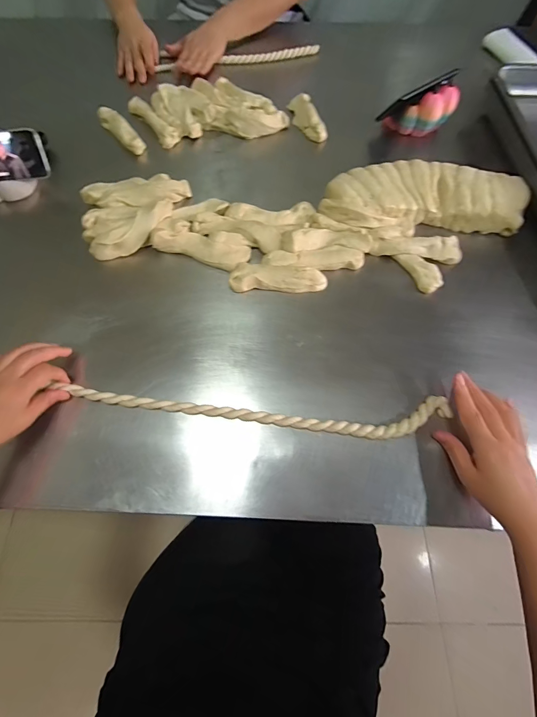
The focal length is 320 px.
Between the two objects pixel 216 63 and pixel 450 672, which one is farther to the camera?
pixel 450 672

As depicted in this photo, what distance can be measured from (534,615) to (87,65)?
5.060 feet

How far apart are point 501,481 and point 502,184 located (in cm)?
48.2

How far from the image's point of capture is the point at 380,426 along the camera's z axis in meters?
0.41

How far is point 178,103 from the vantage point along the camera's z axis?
0.62 m

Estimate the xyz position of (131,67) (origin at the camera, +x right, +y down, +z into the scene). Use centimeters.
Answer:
(-31.0, -65.4, 67.9)

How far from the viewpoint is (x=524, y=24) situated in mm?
1072

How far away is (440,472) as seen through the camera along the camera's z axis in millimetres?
412

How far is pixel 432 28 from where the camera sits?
1.19 m

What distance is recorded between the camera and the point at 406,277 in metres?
0.52

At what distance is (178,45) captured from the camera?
70.5 centimetres

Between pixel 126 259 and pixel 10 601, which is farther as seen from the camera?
pixel 10 601

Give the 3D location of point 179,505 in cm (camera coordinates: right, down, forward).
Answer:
(-10.7, 17.3, 38.1)

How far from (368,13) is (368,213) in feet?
4.04

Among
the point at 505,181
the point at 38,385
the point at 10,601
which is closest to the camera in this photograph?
the point at 38,385

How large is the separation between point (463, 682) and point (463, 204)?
1067 millimetres

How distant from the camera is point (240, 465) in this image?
1.310 ft

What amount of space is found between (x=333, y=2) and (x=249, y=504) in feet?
5.41

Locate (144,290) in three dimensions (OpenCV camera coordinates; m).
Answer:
(-0.208, -0.113, 0.518)

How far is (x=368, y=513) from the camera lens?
39.0cm

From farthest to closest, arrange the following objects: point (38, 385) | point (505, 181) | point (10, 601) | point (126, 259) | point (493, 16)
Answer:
1. point (493, 16)
2. point (10, 601)
3. point (505, 181)
4. point (126, 259)
5. point (38, 385)

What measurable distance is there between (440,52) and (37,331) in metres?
1.78

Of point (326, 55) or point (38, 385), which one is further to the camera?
point (326, 55)
